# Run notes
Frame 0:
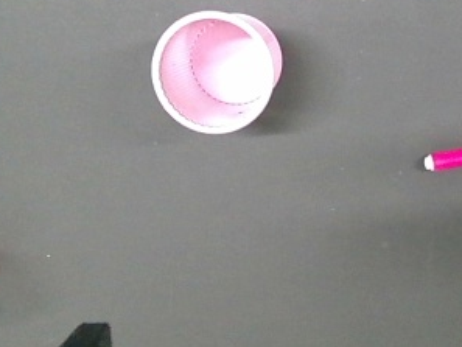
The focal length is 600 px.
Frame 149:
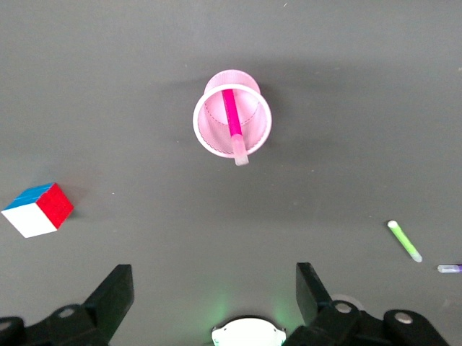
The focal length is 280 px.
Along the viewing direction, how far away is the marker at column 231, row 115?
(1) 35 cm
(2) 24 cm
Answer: (1)
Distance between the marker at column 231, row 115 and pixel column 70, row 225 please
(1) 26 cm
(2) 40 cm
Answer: (2)
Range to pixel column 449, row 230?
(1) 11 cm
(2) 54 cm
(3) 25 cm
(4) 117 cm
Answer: (2)
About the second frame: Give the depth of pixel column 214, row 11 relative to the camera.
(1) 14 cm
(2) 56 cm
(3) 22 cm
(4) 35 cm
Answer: (4)
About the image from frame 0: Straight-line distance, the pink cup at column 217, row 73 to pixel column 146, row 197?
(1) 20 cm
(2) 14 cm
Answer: (2)
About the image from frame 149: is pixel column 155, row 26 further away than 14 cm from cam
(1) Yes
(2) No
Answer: (1)
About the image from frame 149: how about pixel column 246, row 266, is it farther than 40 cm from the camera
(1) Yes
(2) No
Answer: (1)
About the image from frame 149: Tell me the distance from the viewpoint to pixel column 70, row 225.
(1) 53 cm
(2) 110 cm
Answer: (1)
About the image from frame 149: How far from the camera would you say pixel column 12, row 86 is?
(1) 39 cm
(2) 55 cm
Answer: (1)
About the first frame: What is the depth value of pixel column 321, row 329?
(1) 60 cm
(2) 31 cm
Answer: (1)
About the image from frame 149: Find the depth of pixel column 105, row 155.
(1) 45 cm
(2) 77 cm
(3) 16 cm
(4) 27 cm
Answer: (1)
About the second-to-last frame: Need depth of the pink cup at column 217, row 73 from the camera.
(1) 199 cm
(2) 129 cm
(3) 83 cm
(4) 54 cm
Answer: (4)
